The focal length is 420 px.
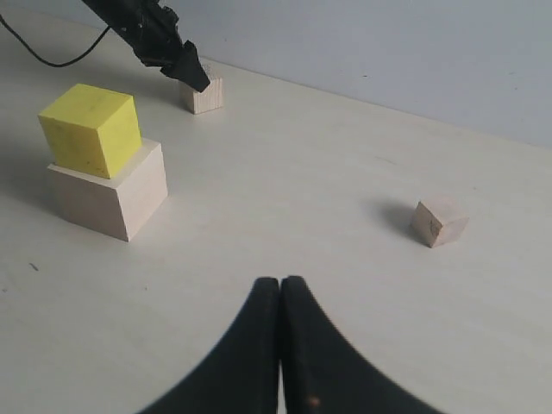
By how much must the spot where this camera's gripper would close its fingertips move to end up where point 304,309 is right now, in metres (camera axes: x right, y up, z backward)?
(0.005, 0.007, 0.025)

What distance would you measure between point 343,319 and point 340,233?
0.110m

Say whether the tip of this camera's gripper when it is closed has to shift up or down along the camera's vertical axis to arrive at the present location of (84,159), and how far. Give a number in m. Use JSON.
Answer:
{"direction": "up", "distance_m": 0.063}

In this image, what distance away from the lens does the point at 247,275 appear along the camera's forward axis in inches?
17.31

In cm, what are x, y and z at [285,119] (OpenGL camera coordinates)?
(1.7, 11.1, -65.7)

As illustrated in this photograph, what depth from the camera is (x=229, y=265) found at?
44.8 centimetres

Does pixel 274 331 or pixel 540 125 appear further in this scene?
pixel 540 125

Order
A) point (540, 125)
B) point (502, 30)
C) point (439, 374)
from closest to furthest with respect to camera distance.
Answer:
point (439, 374) < point (502, 30) < point (540, 125)

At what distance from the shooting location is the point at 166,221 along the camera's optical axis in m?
0.487

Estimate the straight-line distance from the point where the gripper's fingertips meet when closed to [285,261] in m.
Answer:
0.339

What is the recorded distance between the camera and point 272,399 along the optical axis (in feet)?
0.220

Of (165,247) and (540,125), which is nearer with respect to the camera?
(165,247)

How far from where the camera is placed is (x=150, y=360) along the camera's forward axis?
14.52 inches

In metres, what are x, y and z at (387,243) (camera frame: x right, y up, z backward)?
(0.129, -0.060, -0.485)

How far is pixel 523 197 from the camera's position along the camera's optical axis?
1.838 feet

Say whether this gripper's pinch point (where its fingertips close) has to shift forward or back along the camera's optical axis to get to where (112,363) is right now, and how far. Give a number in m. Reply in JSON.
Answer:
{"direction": "forward", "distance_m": 0.245}

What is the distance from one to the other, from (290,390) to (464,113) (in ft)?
2.143

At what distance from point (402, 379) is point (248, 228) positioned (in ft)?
0.713

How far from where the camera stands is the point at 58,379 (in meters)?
0.353

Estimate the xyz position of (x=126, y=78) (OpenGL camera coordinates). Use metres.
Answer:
(-0.246, 0.187, -0.712)

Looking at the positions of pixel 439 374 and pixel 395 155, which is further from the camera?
pixel 395 155

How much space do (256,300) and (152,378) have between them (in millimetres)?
306

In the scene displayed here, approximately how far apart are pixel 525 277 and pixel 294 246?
251 mm

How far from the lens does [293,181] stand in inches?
21.72

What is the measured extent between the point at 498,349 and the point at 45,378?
1.313ft

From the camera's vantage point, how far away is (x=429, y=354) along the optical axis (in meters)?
0.391

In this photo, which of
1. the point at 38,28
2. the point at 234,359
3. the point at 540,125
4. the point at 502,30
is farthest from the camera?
the point at 38,28
